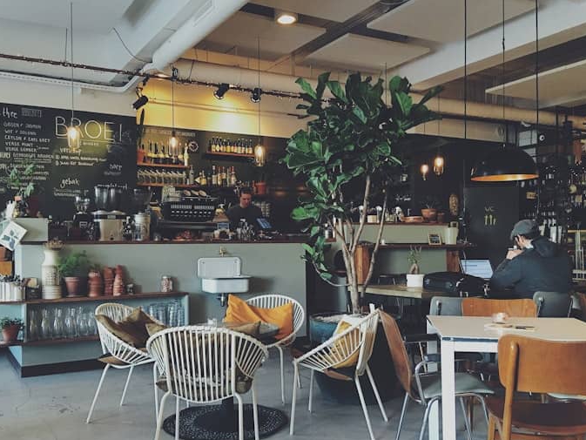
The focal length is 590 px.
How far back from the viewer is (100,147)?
8.13 meters

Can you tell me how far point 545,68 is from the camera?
9.92 m

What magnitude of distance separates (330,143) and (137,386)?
108 inches

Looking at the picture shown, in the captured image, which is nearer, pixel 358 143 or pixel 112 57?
pixel 358 143

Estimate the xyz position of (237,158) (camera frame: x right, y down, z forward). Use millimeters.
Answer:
(-887, -983, 9422)

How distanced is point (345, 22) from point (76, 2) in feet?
11.4

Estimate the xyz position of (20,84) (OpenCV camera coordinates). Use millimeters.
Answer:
(-3558, -1774, 7662)

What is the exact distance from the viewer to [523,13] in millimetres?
7022

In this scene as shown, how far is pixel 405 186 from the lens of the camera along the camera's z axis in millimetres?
11072

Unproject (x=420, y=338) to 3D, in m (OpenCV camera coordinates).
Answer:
(0.77, 0.71, 3.60)

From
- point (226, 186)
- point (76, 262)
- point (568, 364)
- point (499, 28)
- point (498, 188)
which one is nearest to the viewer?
point (568, 364)

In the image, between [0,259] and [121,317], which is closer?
[121,317]

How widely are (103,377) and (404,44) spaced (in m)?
5.62

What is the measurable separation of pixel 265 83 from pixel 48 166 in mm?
3176

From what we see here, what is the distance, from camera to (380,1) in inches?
272

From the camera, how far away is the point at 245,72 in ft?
27.0

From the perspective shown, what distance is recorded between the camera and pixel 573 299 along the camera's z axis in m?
4.91

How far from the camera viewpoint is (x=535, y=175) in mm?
5981

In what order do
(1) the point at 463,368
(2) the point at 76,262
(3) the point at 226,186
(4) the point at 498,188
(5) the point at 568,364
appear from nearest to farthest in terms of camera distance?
(5) the point at 568,364 → (1) the point at 463,368 → (2) the point at 76,262 → (3) the point at 226,186 → (4) the point at 498,188

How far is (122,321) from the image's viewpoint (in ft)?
14.1

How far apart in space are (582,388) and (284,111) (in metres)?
8.01

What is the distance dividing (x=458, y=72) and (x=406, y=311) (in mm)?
3655

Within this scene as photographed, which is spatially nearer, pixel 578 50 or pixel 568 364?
pixel 568 364
